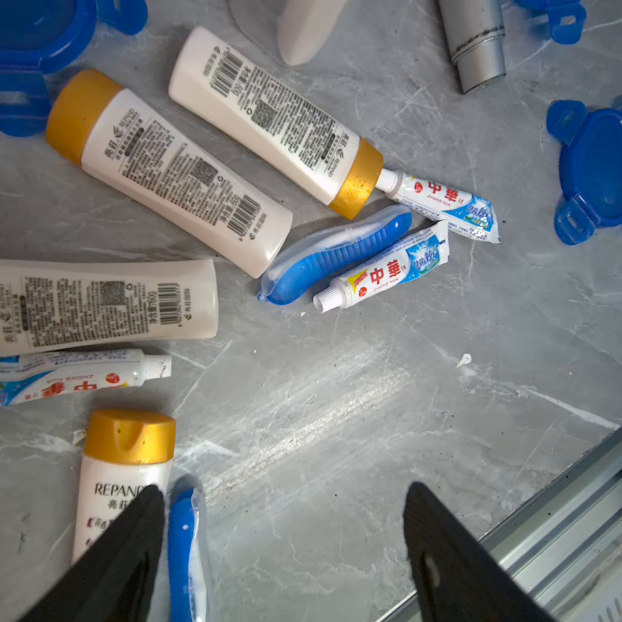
| the white bottle at pixel column 105, row 128 width across | 3.7cm |
| depth at the white bottle at pixel column 105, row 128 | 15.9cm |
